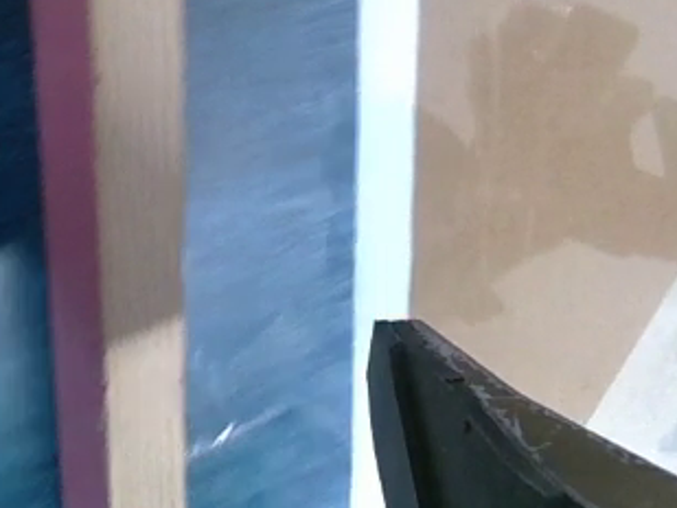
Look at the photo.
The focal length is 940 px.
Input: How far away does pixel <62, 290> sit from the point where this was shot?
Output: 15.1 centimetres
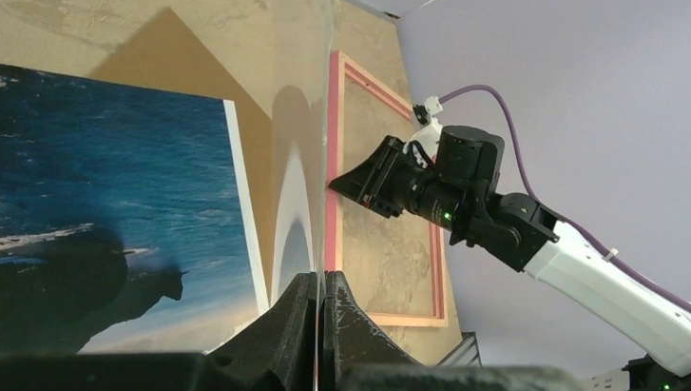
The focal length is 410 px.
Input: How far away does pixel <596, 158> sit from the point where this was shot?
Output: 72.7 centimetres
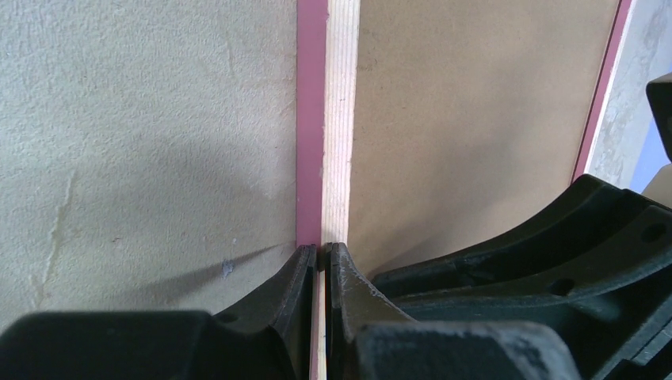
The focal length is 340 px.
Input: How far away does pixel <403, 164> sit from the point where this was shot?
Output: 18.9 centimetres
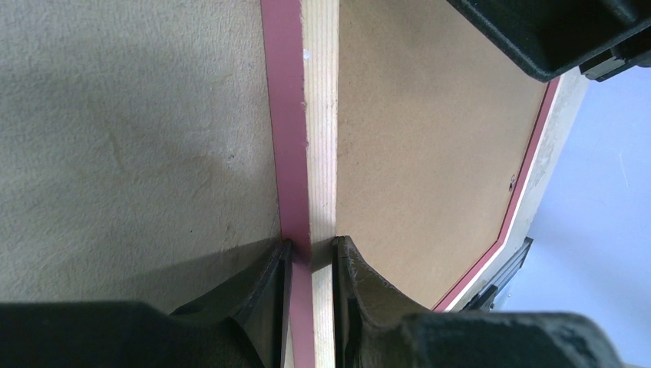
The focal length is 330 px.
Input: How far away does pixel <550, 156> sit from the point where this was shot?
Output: 53.4 centimetres
